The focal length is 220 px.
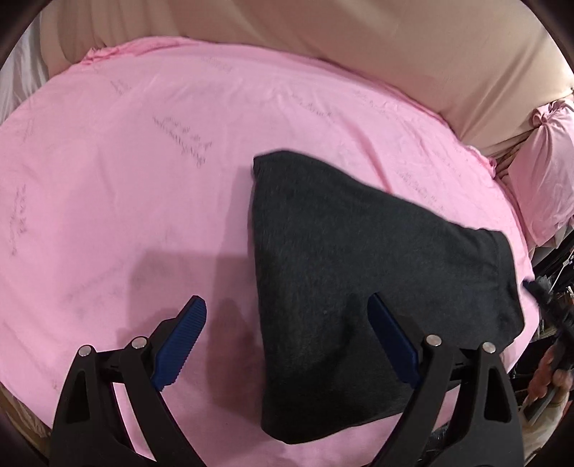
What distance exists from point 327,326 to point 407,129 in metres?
0.464

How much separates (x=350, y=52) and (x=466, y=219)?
16.84 inches

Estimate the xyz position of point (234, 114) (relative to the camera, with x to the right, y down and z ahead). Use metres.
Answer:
(-0.064, -0.152, 0.246)

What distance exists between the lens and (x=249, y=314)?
0.440 feet

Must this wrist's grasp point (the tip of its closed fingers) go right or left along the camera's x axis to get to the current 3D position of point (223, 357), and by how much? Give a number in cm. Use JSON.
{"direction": "left", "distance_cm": 3.7}

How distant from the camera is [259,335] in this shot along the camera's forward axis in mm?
129

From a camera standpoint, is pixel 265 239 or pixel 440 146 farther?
pixel 440 146

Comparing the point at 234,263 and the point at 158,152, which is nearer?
the point at 234,263

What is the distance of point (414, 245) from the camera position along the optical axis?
167 mm

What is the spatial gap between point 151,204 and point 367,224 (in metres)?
0.172

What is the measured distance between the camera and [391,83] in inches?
17.00

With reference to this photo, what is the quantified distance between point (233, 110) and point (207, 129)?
0.195 feet

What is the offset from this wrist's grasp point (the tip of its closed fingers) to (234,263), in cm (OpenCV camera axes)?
(-3.5, -1.5, 1.9)

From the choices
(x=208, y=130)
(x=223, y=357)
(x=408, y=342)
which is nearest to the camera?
(x=408, y=342)

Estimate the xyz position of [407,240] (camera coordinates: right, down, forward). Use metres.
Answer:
(0.104, 0.005, 0.168)

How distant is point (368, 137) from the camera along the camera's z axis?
0.307 meters

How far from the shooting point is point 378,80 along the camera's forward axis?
0.437m

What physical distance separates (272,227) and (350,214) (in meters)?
0.063

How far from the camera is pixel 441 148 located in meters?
0.411

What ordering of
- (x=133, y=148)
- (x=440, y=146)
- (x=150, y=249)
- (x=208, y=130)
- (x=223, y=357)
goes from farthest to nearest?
(x=440, y=146)
(x=208, y=130)
(x=133, y=148)
(x=150, y=249)
(x=223, y=357)

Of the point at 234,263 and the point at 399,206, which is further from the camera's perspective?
the point at 399,206

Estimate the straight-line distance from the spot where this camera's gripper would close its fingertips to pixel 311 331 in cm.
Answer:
2.9

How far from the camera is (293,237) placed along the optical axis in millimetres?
146

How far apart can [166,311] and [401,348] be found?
13.0 cm

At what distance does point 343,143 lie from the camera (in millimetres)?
272

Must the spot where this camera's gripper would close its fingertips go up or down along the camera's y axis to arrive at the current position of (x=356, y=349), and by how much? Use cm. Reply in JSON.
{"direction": "down", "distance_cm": 3.4}

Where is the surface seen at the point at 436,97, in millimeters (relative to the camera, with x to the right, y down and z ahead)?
(423, -385, 422)
